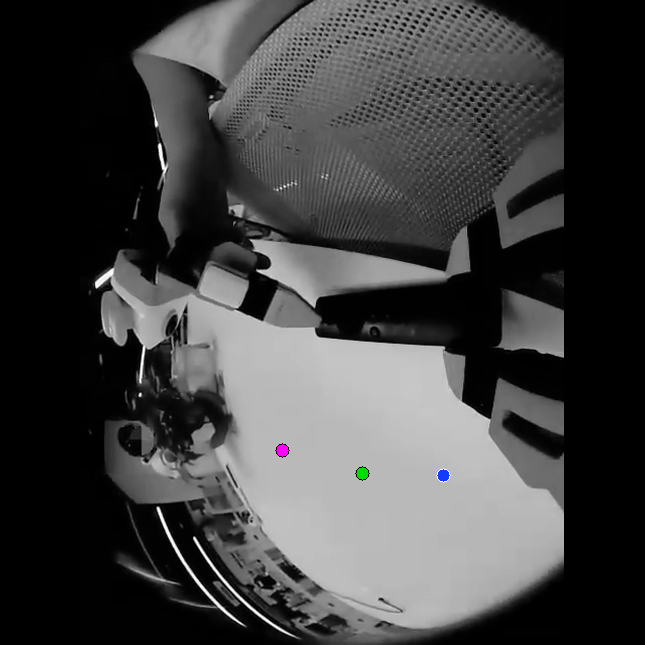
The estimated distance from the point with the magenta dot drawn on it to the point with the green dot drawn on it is 17.0 cm.
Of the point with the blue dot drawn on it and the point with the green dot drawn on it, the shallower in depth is the point with the blue dot drawn on it.
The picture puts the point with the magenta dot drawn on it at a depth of 28.1 cm.
